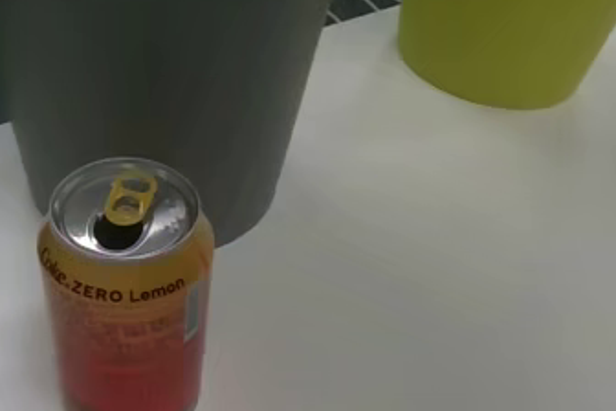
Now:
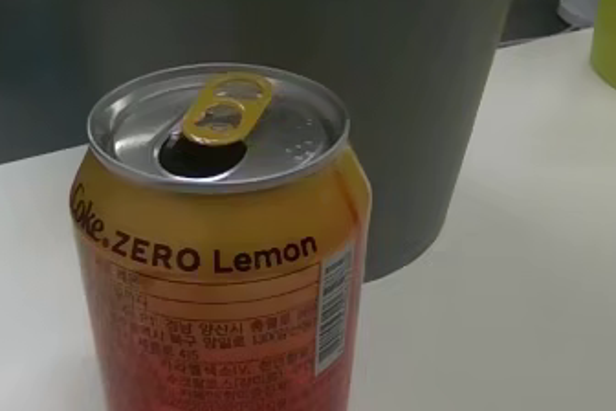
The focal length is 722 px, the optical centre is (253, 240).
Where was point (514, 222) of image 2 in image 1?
[324, 195]
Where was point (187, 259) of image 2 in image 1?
[115, 296]
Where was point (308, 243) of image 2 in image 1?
[180, 281]
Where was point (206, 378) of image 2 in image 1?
[125, 352]
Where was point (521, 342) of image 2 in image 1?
[321, 289]
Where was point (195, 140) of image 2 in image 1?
[114, 222]
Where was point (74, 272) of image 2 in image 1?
[0, 249]
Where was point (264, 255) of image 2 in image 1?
[156, 291]
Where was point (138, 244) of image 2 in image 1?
[87, 288]
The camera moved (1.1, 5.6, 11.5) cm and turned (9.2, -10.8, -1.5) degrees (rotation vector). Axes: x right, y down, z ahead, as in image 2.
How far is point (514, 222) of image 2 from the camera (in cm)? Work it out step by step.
In image 1: (324, 195)
Lens distortion: small
Corrected for the turn = (324, 195) rotated by (-9.2, 10.8, 1.5) degrees = (466, 316)
Parallax in y = 316 − 222 = 94 px
Pixels from centre = 316 − 240 = 76 px
Depth = (focal length × move down − pixels from centre × move ahead) ÷ parallax = (722 × 5.6 − 76 × 11.5) ÷ 94 = (4043.2 − 874) ÷ 94 = 3169.2 ÷ 94 = 33.7 cm
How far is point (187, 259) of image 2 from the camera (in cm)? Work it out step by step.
In image 1: (115, 296)
Lens distortion: small
Corrected for the turn = (115, 296) rotated by (-9.2, 10.8, 1.5) degrees = (248, 411)
Parallax in y = 411 − 259 = 152 px
Pixels from centre = 411 − 240 = 171 px
Depth = (focal length × move down − pixels from centre × move ahead) ÷ parallax = (722 × 5.6 − 171 × 11.5) ÷ 152 = (4043.2 − 1966.5) ÷ 152 = 2076.7 ÷ 152 = 13.7 cm
